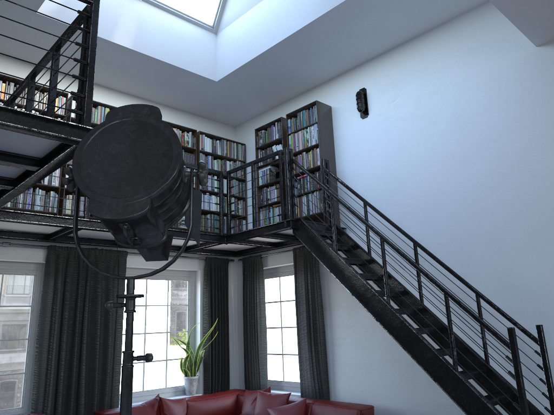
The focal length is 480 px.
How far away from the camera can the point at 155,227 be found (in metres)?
1.36

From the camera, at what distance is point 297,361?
6172 mm

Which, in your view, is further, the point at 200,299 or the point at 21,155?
the point at 200,299

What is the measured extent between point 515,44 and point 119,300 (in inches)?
199

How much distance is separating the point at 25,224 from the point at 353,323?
12.0ft

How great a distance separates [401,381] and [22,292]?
13.6ft

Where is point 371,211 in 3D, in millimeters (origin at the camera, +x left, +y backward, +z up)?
(-1093, -5520, -262)

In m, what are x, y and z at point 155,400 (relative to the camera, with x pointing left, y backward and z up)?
(1.35, -5.30, -2.35)

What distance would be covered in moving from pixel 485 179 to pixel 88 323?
14.8 feet

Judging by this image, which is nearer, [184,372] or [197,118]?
[184,372]

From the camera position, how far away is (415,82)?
5371mm

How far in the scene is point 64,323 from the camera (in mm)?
5167

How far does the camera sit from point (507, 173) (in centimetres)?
447

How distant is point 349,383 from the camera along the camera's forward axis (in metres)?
5.37

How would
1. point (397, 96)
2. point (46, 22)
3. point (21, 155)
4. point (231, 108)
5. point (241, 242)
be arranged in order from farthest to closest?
point (231, 108), point (241, 242), point (397, 96), point (46, 22), point (21, 155)

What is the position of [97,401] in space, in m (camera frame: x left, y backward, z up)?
(1.97, -5.26, -2.35)

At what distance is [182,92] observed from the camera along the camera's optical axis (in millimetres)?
6524

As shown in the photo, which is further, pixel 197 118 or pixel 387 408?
pixel 197 118

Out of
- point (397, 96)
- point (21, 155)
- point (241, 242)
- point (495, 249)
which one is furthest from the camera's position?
point (241, 242)

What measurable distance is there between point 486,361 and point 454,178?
1.75 meters

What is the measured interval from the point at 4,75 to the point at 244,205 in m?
3.50

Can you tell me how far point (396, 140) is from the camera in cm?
542

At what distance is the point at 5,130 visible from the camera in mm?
2575
